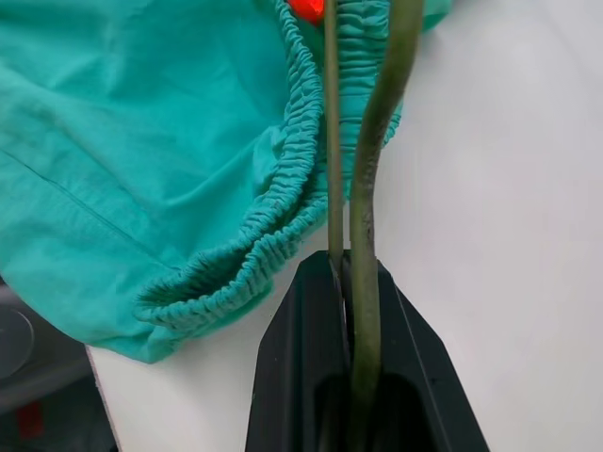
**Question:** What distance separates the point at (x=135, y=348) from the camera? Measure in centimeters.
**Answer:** It's about 13.7 centimeters away.

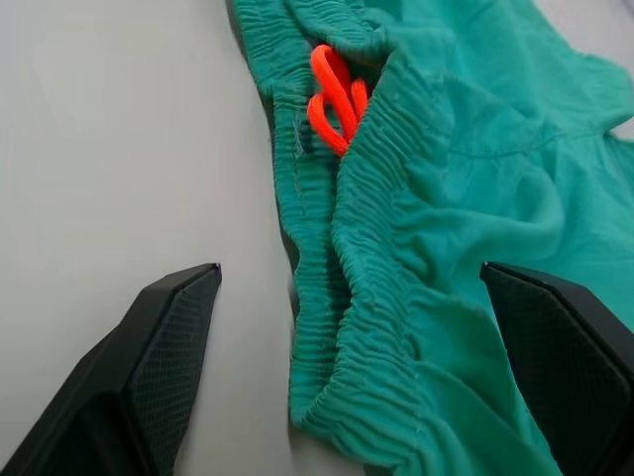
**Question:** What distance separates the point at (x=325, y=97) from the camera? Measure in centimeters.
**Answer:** It's about 10.9 centimeters away.

